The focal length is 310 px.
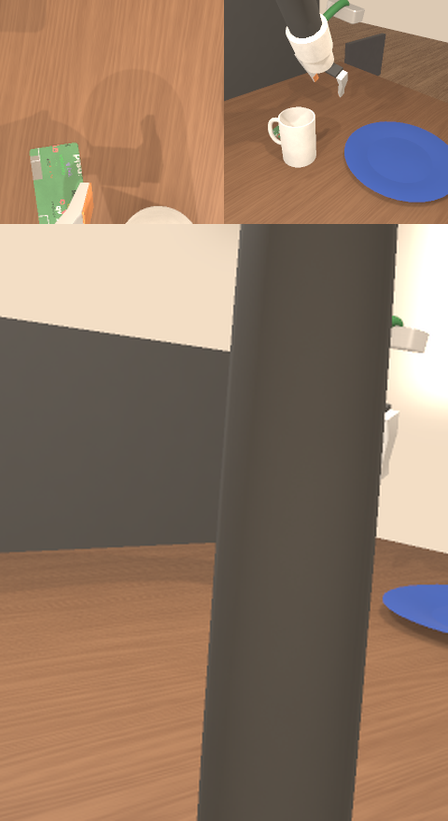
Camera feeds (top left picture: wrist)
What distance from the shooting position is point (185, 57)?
29.8 cm

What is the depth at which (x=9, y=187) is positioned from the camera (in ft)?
1.11

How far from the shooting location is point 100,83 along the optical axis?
0.32 m

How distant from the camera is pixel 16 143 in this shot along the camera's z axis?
341mm

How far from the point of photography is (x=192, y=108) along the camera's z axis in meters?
0.29

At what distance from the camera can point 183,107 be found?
0.29m

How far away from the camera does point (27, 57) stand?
34.5 centimetres
